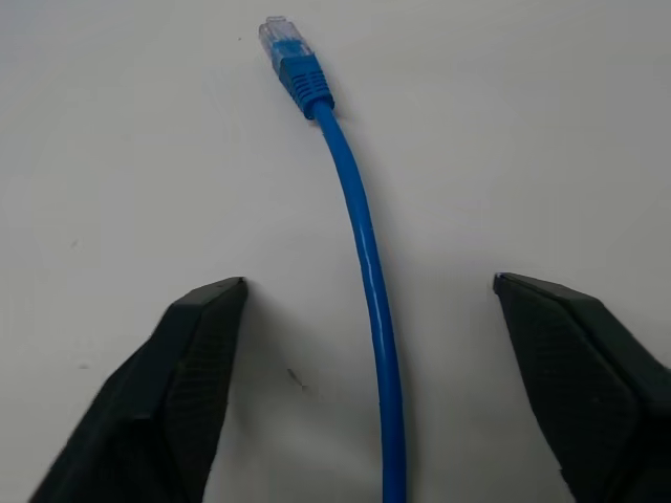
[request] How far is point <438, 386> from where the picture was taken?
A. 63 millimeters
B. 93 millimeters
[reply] B
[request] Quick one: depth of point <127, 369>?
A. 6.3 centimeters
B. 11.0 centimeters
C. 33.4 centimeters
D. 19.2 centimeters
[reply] A
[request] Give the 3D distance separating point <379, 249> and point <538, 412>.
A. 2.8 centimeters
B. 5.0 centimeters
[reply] B
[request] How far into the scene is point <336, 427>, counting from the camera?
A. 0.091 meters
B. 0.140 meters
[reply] A
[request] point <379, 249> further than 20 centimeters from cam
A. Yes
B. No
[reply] B
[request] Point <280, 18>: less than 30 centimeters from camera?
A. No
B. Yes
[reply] B
